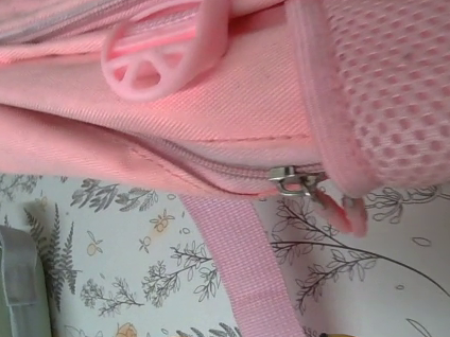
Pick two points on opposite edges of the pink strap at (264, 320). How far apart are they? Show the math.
Actual size ~ 2.3 cm
Endpoints: (241, 331), (292, 309)
Apparent size = sqrt((292 - 241)**2 + (331 - 309)**2) = 56 px
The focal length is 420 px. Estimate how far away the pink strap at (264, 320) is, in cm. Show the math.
Depth = focal length * actual size / apparent size = 420 * 2.3 / 56 = 17.2 cm
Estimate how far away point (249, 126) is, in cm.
9.8
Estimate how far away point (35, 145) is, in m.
0.144
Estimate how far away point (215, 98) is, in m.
0.101
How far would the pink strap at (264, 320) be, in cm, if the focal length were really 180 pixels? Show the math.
Depth = focal length * actual size / apparent size = 180 * 2.3 / 56 = 7.4 cm
